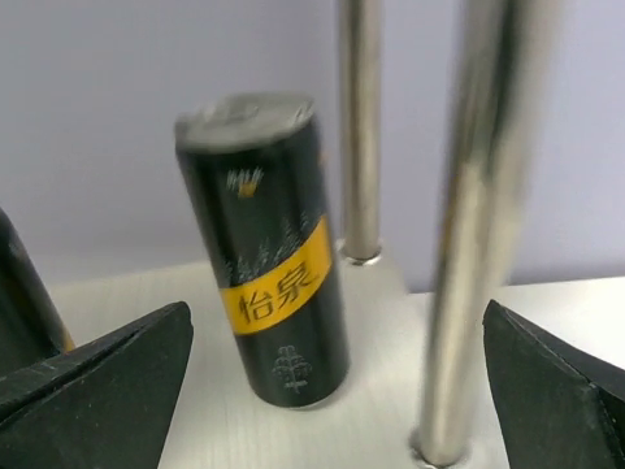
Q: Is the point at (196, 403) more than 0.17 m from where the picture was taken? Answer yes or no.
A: yes
